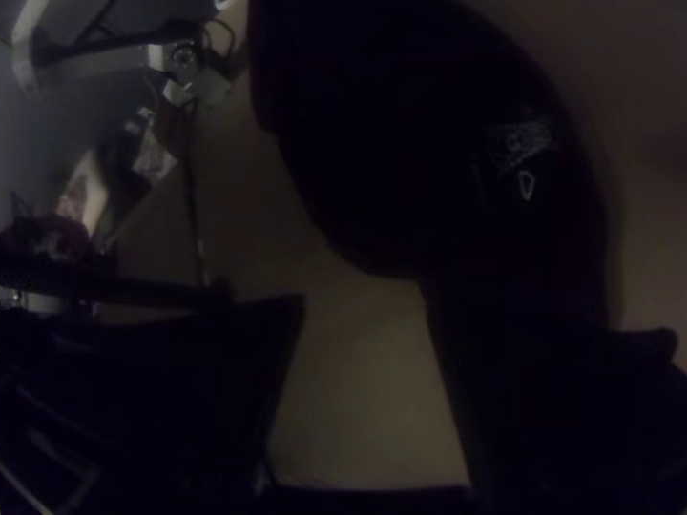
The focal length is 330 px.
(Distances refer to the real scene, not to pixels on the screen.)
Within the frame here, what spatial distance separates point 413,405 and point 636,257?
0.234m

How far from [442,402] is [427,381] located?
23 millimetres

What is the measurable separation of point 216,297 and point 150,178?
1.736m

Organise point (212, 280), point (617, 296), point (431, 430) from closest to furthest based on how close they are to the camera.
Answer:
point (617, 296)
point (431, 430)
point (212, 280)

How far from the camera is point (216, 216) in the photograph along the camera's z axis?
1.340 ft

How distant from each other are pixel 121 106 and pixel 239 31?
1815 millimetres

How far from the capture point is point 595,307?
20.5 cm

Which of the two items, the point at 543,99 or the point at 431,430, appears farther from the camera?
the point at 431,430

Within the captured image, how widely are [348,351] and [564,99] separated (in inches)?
12.51

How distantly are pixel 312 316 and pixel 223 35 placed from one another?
0.549 metres

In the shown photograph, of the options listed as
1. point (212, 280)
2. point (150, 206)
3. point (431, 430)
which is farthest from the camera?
point (150, 206)

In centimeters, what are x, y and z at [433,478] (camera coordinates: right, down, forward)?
(7.7, 20.9, 24.6)

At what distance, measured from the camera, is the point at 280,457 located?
32.1 centimetres

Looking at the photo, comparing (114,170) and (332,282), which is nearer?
(332,282)

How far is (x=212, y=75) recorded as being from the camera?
1.359 ft

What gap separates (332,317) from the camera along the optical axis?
313 millimetres

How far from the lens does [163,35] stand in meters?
0.335

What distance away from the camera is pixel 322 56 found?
30.2 cm

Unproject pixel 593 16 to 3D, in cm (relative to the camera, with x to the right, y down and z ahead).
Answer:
(28.2, -26.4, 20.9)

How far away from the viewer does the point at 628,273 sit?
195mm

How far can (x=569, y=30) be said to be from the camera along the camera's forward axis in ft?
0.741

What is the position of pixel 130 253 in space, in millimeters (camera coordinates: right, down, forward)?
(-400, 4, 521)

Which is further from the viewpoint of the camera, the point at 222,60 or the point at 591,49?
the point at 222,60
